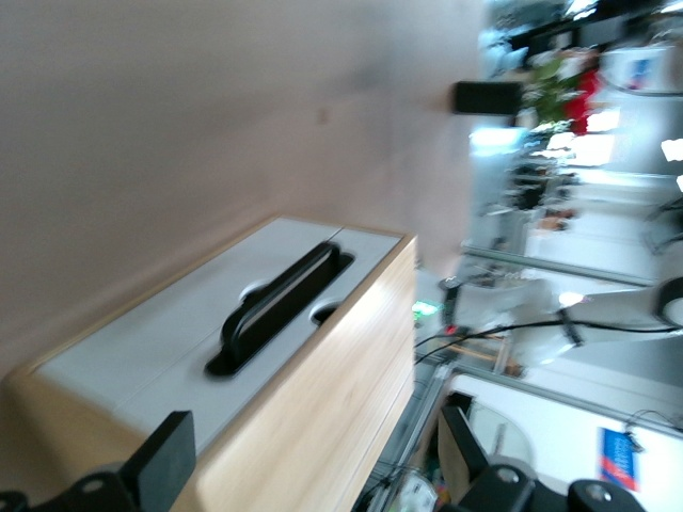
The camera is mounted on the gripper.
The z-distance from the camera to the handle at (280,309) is 14.6 in.
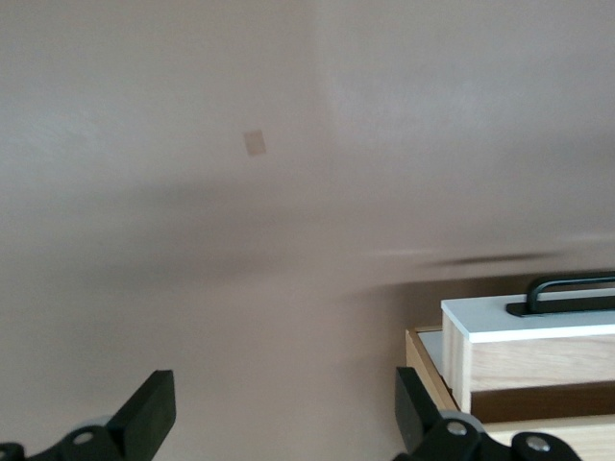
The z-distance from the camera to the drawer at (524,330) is 13.1 in.
